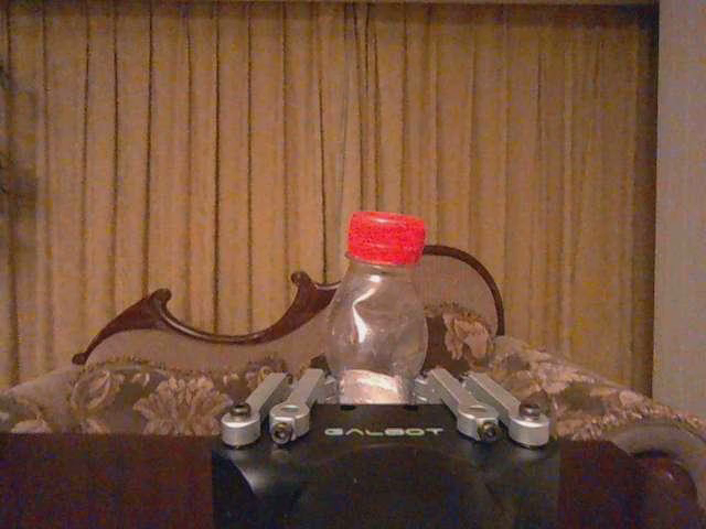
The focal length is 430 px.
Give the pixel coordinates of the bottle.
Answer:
(378, 324)

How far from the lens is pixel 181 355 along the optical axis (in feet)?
5.380

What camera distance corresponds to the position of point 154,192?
7.314ft

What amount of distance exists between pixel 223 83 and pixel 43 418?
1712 millimetres

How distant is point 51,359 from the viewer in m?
2.238

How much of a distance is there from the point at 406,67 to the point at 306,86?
0.535 m

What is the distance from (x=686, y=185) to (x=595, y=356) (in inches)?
38.89

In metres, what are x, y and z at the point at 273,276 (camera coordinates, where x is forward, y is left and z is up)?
(2.264, 0.393, -0.044)

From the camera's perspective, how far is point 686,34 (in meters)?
1.707

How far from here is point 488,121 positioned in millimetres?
2253

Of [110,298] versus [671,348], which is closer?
[671,348]

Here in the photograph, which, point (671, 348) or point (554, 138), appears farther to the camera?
point (554, 138)

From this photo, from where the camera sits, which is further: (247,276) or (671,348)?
(247,276)

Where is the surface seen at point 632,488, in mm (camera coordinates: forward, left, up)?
(433, -288, -224)

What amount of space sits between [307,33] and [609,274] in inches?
79.82

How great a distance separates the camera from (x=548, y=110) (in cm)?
225.6

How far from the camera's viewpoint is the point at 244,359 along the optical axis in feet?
5.312

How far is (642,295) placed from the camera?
2.261 metres
